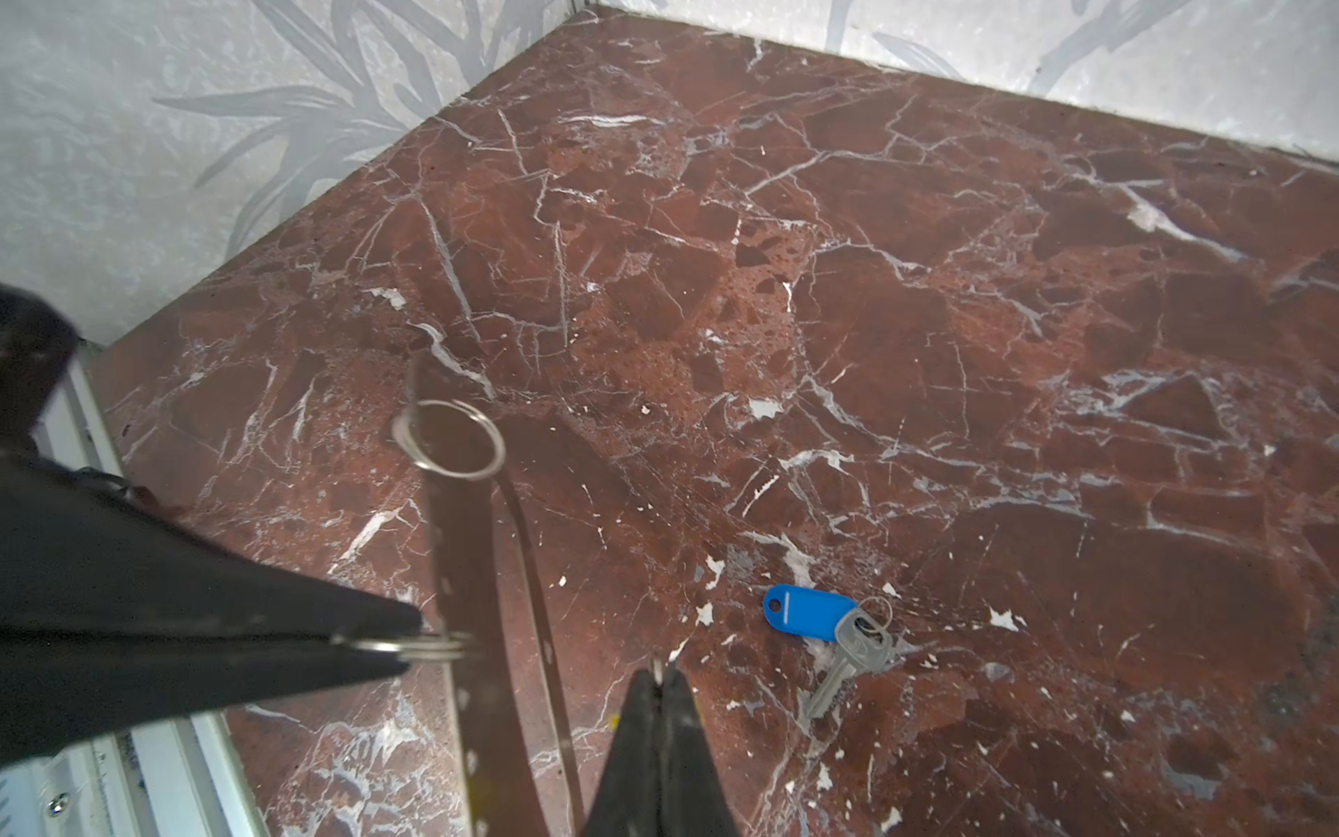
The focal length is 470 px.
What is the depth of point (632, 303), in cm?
36.7
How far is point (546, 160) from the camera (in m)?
0.483
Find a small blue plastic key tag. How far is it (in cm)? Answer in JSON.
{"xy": [802, 612], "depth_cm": 24.0}
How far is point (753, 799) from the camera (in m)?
0.210
